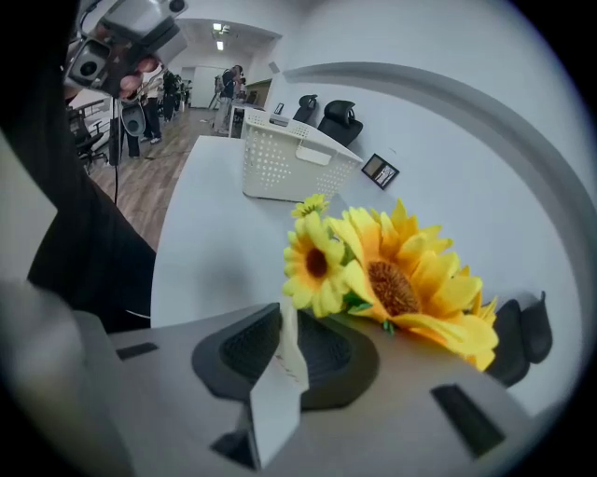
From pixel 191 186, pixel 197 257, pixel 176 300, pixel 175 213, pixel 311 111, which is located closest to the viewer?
pixel 176 300

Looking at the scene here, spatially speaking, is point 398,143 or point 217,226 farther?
point 398,143

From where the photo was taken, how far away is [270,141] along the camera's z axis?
0.190 m

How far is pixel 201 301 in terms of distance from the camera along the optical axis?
5.37 inches

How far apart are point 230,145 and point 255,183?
33.5 cm

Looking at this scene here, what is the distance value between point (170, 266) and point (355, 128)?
1.056 meters

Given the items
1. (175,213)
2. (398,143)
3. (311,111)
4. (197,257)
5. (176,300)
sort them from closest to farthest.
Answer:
(176,300)
(197,257)
(175,213)
(398,143)
(311,111)

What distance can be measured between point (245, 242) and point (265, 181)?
0.121m

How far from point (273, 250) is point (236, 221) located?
0.266 feet

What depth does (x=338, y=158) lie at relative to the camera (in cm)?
23.4

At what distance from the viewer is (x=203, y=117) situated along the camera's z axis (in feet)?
9.876

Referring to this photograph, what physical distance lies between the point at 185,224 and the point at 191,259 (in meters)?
0.065

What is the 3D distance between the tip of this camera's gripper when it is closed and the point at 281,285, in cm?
7.5

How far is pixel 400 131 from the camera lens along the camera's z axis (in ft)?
1.910

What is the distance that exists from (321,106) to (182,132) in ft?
9.649

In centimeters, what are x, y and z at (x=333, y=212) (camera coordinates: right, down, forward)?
(10.5, -5.9, 33.8)

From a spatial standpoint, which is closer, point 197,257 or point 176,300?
point 176,300

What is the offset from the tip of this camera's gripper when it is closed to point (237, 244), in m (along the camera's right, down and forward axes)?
(-0.072, -0.041, 0.094)

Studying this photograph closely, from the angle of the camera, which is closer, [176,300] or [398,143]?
[176,300]

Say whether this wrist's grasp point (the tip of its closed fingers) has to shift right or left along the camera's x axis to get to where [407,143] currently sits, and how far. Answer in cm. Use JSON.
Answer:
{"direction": "right", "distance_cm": 65.6}

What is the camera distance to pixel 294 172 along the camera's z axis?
0.247 metres

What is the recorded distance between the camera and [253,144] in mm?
189

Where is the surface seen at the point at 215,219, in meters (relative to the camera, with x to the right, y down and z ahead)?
(-0.124, -0.028, 0.215)

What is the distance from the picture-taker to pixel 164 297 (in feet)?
0.397

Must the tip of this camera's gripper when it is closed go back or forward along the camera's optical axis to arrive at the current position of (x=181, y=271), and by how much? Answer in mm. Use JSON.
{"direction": "forward", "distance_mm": 41}

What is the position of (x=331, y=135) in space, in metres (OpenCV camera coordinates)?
(0.293, -0.727, 0.868)

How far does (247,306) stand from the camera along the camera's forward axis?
15.1 centimetres
